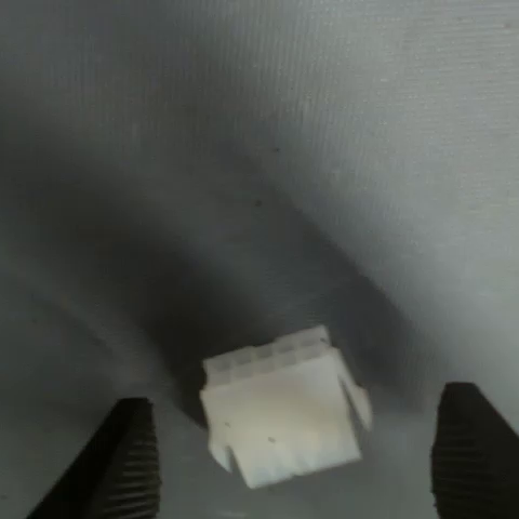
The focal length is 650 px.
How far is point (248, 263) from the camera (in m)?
0.12
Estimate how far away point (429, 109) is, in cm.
10.9
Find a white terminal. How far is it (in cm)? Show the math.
Pixel: (274, 400)
Endpoints: (209, 429), (359, 387)
Size in the image = sqrt((359 - 209)^2 + (429 - 387)^2) = 156 px
True size ≈ 3.0 cm
Distance from the camera = focal length * true size / size in the image = 650 * 3.0 / 156 = 12.5 cm
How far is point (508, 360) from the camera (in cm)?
13.1
